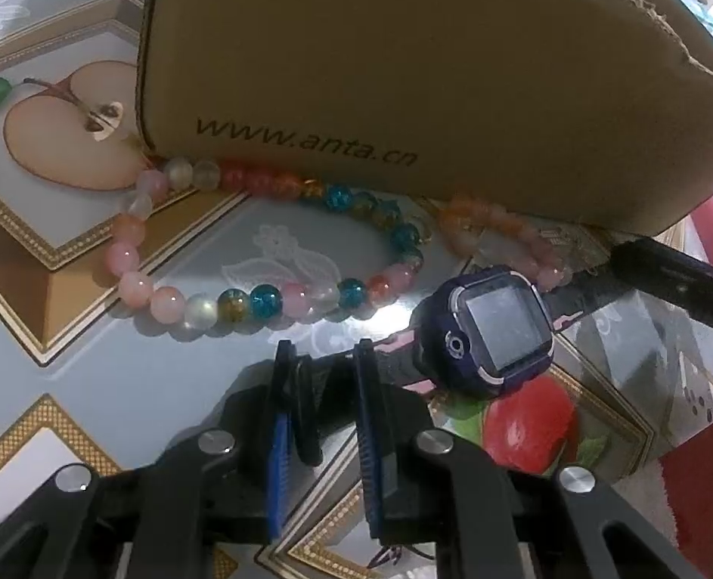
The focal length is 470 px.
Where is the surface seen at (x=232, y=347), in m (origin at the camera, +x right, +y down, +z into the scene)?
(-0.034, 0.017, 0.126)

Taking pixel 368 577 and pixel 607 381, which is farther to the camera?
pixel 607 381

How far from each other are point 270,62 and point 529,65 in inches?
2.97

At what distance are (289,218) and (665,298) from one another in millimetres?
165

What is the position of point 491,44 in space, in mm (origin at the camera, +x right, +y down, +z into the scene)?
(39, -66, 112)

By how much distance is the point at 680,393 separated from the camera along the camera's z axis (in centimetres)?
20.8

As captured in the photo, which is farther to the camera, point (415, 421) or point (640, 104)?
point (640, 104)

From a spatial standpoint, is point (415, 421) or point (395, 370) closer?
point (415, 421)

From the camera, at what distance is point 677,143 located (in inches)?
6.37

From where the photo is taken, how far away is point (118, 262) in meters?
0.116

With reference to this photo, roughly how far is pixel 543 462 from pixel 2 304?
184 mm

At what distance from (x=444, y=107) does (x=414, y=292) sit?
63 mm

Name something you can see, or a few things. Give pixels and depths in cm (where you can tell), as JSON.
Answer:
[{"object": "pink-orange bracelet", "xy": [497, 226]}, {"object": "cardboard box", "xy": [398, 48], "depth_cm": 11.1}, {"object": "purple smart watch", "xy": [497, 339], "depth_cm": 14.8}]

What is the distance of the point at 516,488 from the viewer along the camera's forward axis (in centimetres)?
7.5

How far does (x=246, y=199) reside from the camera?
0.149m

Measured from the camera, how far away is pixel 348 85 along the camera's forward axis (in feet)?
0.399

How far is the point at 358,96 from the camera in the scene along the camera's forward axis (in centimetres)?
12.6

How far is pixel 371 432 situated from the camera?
0.278 feet
